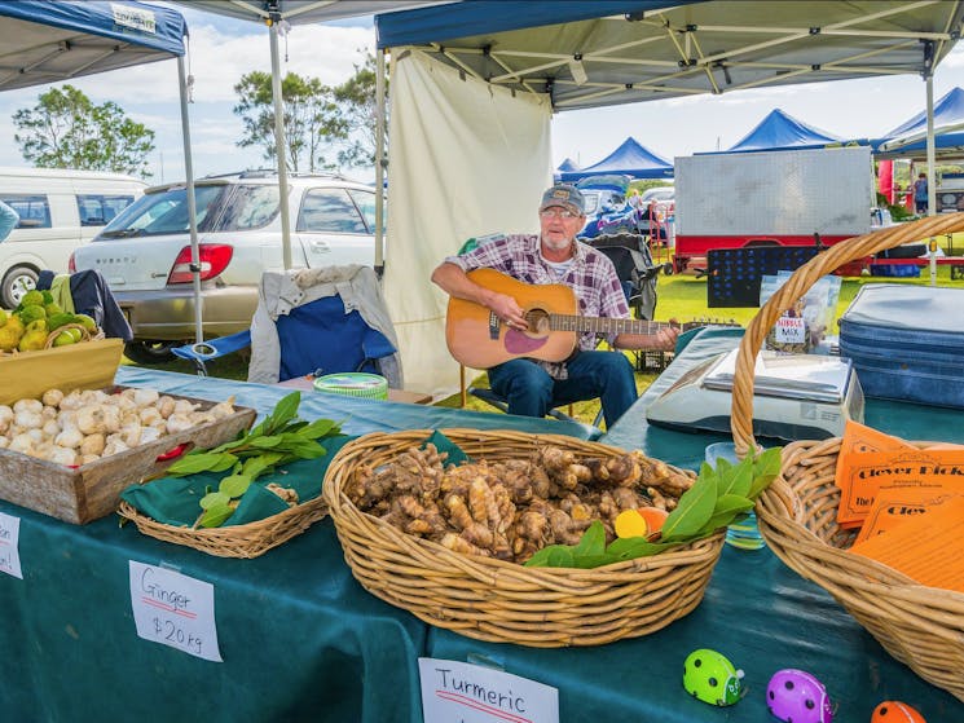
[request] Determine the distance from the wicker basket @ (502, 581) to the digital scale @ (775, 396). Measure in m. Reply in plain English.
[reply] ~0.86 metres
[request] What is the depth value of the digital scale in m? Reply in plain English.
[reply] Depth: 1.84 metres.
[request] how far away is the wicker basket @ (502, 581) from the camera in this shot
Measure in m. Reply in plain English.
[reply] It's about 1.23 metres away.
